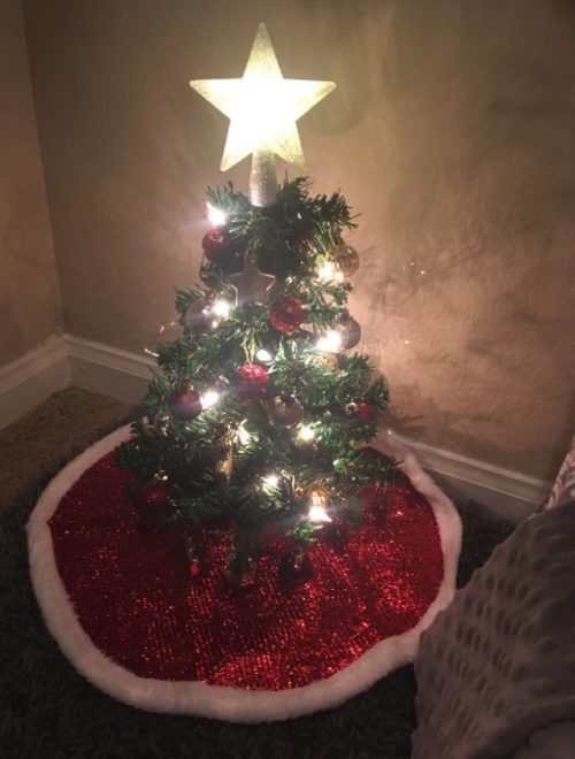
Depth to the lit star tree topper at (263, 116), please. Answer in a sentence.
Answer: From the lens, the lit star tree topper at (263, 116) is about 1058 millimetres away.
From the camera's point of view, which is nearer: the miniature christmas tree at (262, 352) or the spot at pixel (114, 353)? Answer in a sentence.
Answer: Of the miniature christmas tree at (262, 352) and the spot at pixel (114, 353), the camera is closer to the miniature christmas tree at (262, 352).
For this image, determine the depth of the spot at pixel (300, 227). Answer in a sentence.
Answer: From the look of it, the spot at pixel (300, 227) is 1048 millimetres from the camera.
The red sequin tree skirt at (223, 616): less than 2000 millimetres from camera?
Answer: Yes.
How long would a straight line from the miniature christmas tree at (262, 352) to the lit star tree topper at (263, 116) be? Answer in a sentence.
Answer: A straight line from the miniature christmas tree at (262, 352) to the lit star tree topper at (263, 116) would be 275 millimetres long.
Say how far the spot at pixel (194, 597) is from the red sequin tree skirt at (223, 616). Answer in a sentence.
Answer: The distance of the spot at pixel (194, 597) from the red sequin tree skirt at (223, 616) is about 50 millimetres.
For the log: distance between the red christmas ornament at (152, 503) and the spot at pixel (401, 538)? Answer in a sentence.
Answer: The vector from the red christmas ornament at (152, 503) to the spot at pixel (401, 538) has a length of 377 millimetres.
